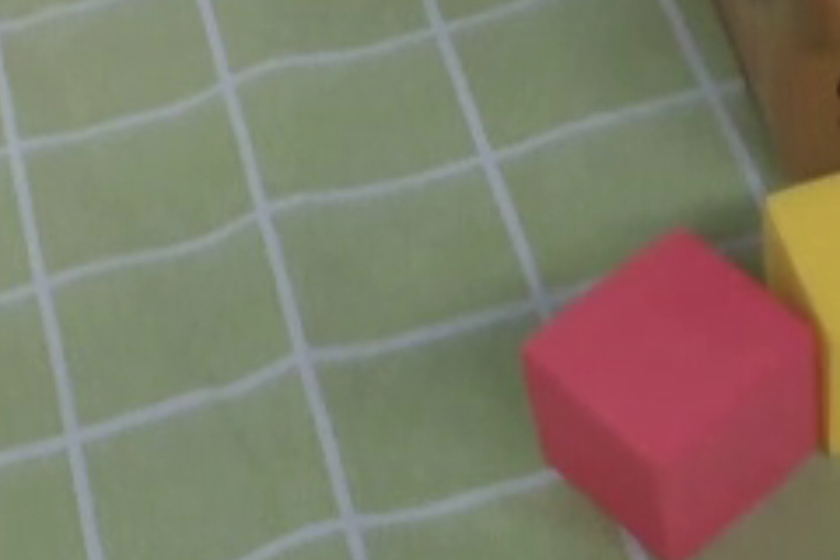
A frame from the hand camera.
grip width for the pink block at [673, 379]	2 in
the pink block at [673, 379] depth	15 in
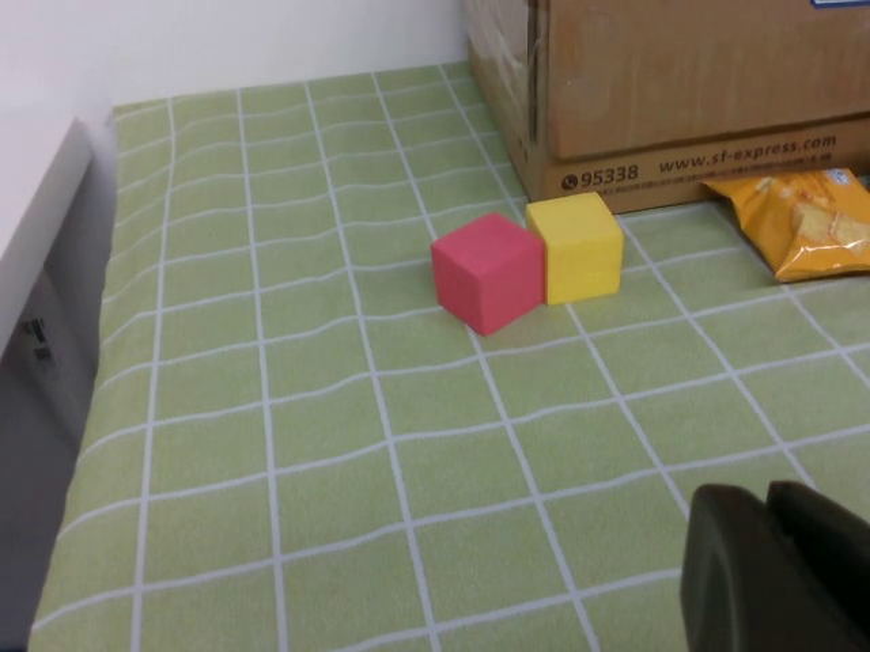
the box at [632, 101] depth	16 in
